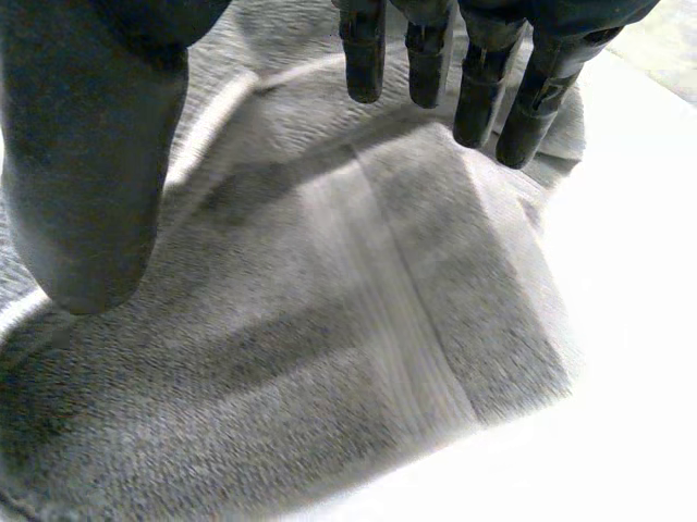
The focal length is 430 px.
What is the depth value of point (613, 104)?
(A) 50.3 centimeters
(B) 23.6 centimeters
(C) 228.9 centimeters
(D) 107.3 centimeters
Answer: A
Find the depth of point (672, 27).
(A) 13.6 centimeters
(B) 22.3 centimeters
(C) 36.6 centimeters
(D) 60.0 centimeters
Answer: D
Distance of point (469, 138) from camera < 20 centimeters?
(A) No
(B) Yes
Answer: B
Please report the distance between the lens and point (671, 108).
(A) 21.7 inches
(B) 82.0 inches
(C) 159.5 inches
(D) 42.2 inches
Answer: A
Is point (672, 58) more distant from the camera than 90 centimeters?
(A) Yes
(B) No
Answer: B
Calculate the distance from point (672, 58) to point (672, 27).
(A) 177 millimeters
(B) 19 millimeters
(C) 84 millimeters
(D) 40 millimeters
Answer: D
